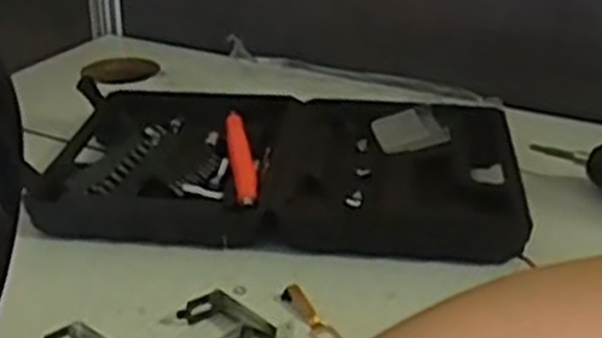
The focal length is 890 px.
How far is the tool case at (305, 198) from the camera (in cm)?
66.9
